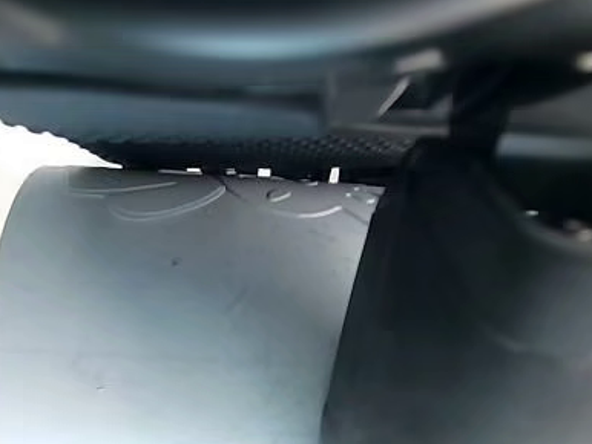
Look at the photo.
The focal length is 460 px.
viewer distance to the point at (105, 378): 6.9 centimeters.
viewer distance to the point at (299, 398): 7.3 centimeters.
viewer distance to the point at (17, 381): 6.8 centimeters.
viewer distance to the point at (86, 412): 6.9 centimeters.
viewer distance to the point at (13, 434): 6.8 centimeters.
